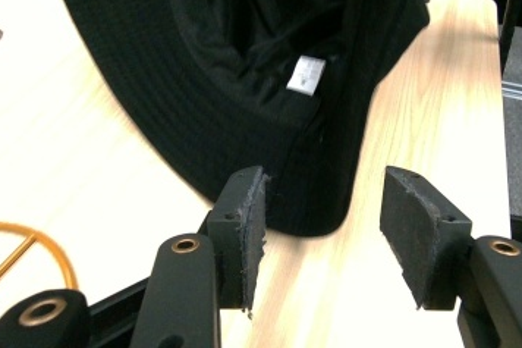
1. From where this photo was taken, how far away is the white label (metres)? No need to be exact.
0.28m
2. Does the white label fit in 0.01m of space side to side?
no
